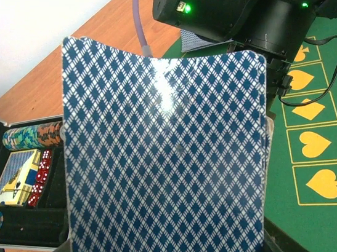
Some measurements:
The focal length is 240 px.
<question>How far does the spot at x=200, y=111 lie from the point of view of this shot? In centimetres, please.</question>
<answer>Looks like 6.9 centimetres.</answer>
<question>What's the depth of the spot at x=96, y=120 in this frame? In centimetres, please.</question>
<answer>Roughly 6.5 centimetres from the viewpoint.</answer>
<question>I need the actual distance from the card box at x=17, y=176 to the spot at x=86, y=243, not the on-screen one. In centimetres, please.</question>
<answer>They're about 39.7 centimetres apart.</answer>
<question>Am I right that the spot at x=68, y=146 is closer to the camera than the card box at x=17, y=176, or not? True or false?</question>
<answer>True</answer>
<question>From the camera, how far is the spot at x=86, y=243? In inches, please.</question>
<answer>Maybe 2.4 inches.</answer>
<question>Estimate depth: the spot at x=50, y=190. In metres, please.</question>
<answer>I'd estimate 0.375 metres.</answer>
